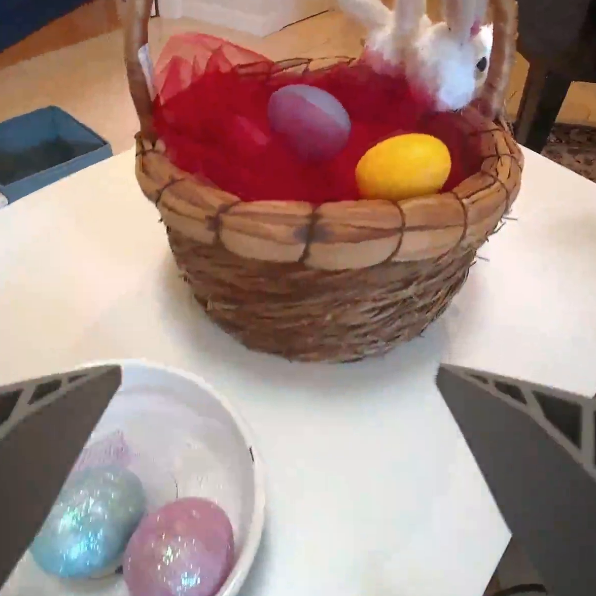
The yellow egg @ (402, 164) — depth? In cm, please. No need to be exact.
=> ~25 cm.
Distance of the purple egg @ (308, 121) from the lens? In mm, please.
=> ~270 mm.
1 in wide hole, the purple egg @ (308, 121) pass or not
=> No.
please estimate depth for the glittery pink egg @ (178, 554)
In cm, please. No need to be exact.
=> ~18 cm.
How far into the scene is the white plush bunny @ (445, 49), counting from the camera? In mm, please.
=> ~308 mm.
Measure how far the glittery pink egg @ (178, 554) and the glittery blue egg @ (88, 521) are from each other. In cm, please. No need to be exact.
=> ~4 cm.
